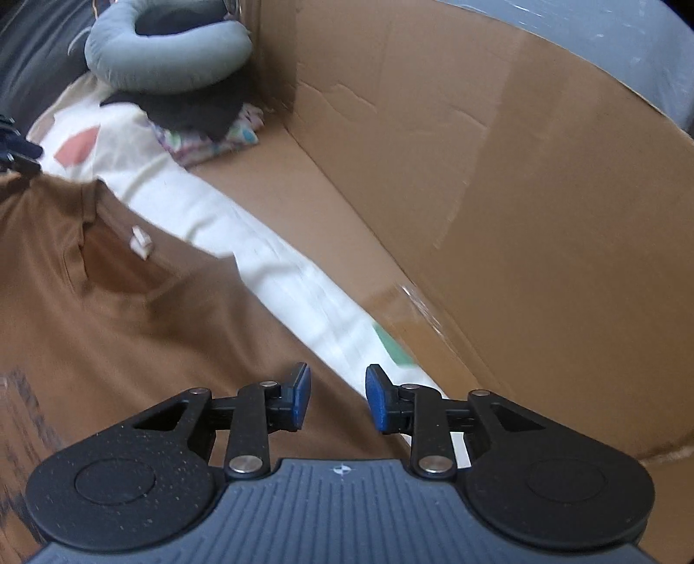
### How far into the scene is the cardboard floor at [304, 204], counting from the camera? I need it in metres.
0.300 metres.

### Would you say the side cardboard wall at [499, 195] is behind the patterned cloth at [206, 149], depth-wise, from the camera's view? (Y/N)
N.

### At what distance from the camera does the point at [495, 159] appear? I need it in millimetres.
143 millimetres.

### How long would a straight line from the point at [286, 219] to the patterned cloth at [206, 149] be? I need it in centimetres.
16.2 centimetres.

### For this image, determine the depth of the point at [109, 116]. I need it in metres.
0.259 metres.

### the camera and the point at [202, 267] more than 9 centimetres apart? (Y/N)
Y.

